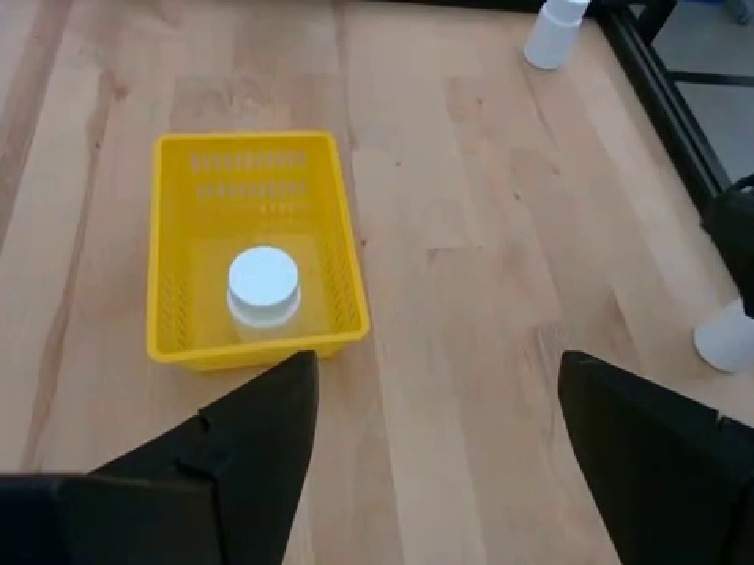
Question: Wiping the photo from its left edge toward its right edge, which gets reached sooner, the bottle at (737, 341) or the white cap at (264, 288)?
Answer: The white cap.

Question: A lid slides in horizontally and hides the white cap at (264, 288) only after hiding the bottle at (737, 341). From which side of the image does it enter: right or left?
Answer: Right.

